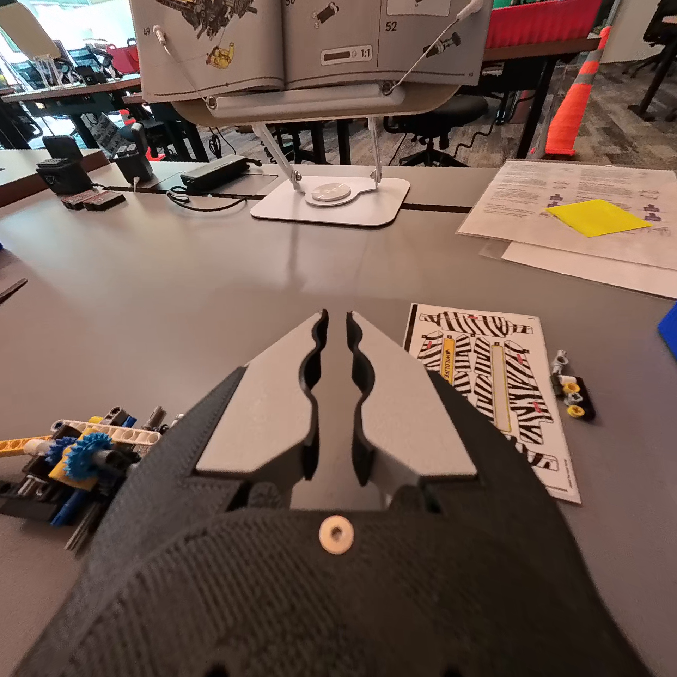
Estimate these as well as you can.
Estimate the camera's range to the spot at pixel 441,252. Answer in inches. 12.8
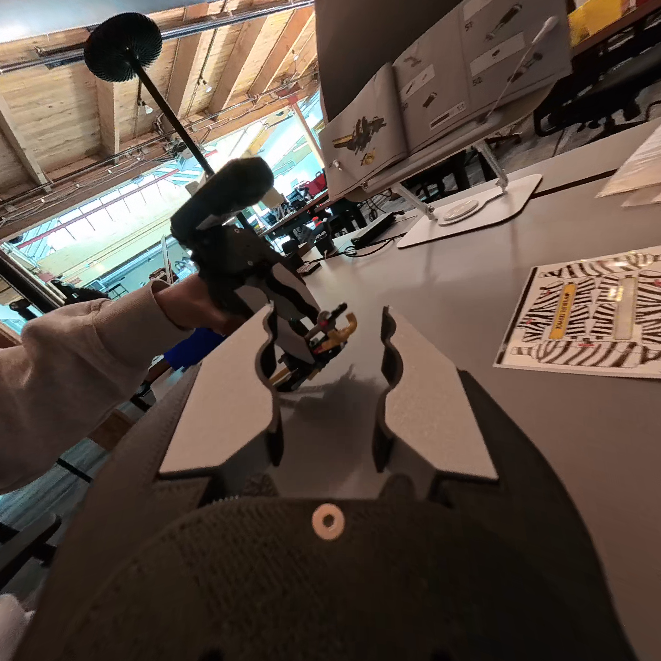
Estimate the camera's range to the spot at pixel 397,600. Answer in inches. 1.6
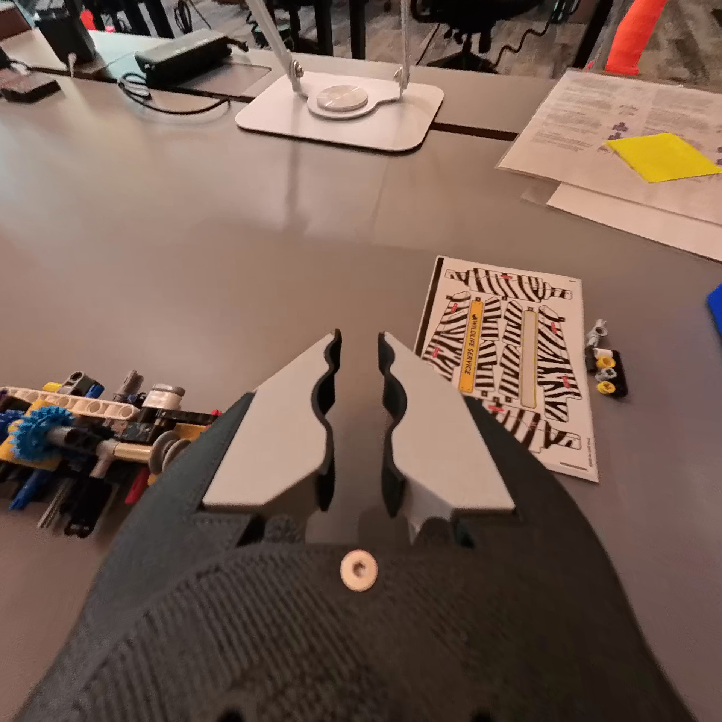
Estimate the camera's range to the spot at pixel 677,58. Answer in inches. 85.1
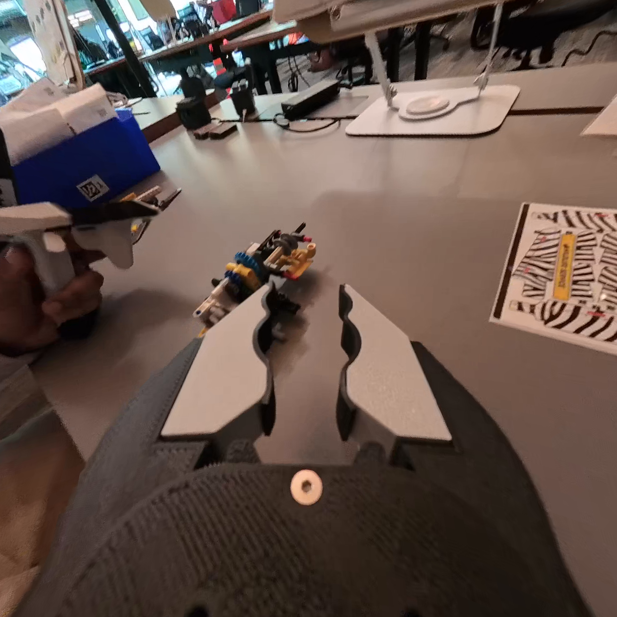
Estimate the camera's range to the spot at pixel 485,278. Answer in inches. 8.0
